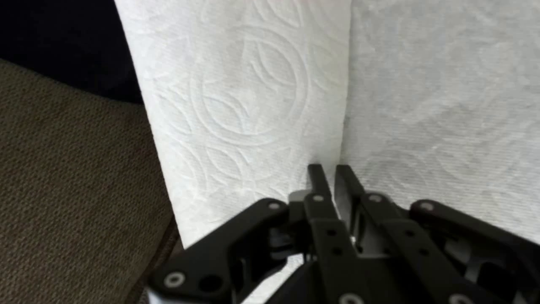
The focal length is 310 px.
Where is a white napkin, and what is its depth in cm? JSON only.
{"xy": [241, 60], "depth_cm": 15.3}
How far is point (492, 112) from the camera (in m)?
0.171
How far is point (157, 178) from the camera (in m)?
0.272
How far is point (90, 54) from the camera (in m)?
0.224
